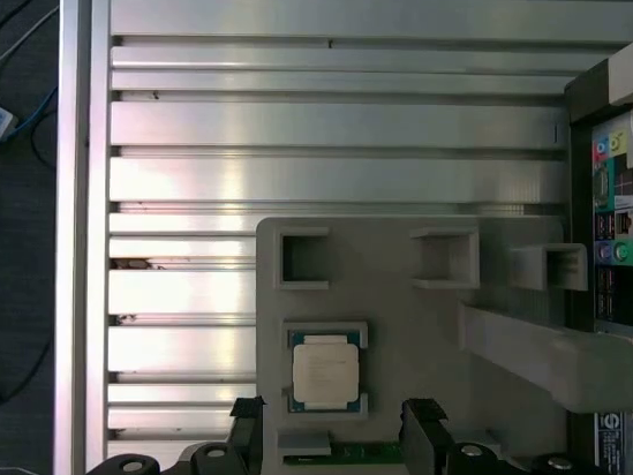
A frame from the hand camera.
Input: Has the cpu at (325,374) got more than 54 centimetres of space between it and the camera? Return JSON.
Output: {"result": false}
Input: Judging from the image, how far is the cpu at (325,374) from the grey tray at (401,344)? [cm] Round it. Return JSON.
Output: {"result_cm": 6}
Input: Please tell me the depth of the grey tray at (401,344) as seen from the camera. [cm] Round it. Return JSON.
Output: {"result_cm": 32}
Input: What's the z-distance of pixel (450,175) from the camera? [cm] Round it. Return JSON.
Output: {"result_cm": 33}
